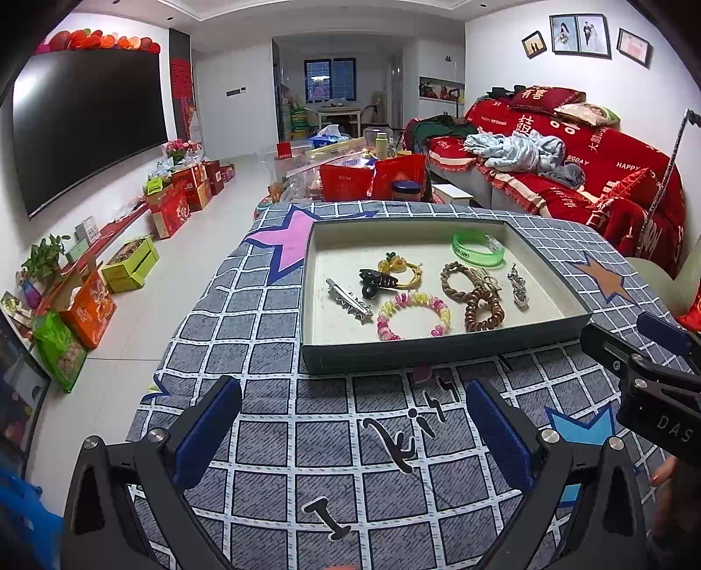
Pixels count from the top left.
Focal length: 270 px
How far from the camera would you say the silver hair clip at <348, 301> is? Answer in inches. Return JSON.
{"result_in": 10.4}
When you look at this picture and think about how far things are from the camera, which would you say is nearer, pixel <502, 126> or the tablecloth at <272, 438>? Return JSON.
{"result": "tablecloth at <272, 438>"}
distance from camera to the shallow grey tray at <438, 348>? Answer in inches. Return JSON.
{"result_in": 7.7}
